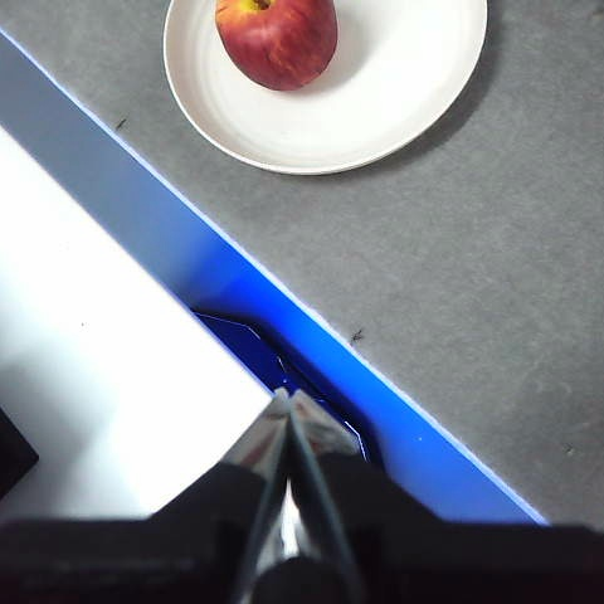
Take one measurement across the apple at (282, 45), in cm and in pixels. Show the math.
Physical size ≈ 6.7 cm
Edge pixels: (224, 45), (336, 45)
Apparent size = 336 - 224 = 112 px
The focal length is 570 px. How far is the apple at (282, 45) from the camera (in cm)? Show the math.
Depth = focal length · physical size / apparent size = 570 · 6.7 / 112 = 34.1 cm
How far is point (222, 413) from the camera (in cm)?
33.8
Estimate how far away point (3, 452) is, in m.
0.342
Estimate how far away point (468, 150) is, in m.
0.345
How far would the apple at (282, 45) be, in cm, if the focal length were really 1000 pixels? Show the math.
Depth = focal length · physical size / apparent size = 1000 · 6.7 / 112 = 59.8 cm
